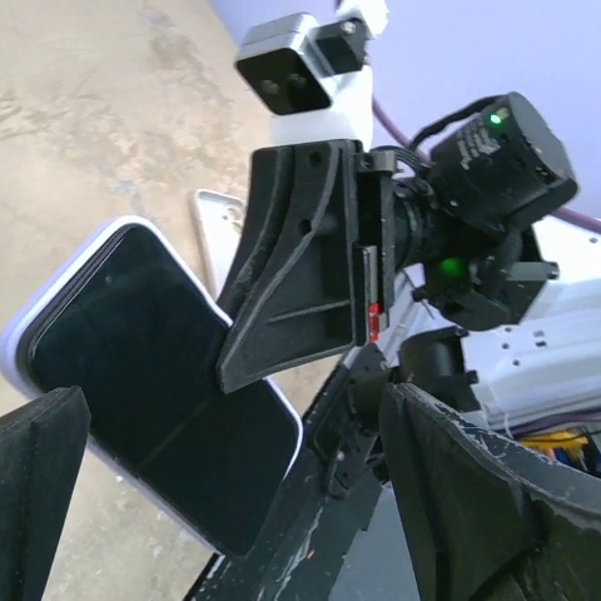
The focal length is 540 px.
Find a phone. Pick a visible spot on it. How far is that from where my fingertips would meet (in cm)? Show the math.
Where the fingertips would meet: at (235, 396), depth ≈ 14.8 cm
Phone: at (117, 332), depth ≈ 19.0 cm
Ahead = object depth - fingertip depth = 19.0 - 14.8 = 4.2 cm
Right of the fingertips ≈ -4.4 cm
Down from the fingertips ≈ -1.6 cm
Straight-line distance = sqrt(ahead^2 + right^2 + down^2) = sqrt(4.2^2 + (-4.4)^2 + (-1.6)^2) = 6.3 cm
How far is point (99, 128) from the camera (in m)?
0.497
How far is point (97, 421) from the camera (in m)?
0.185
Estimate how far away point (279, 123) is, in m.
0.289
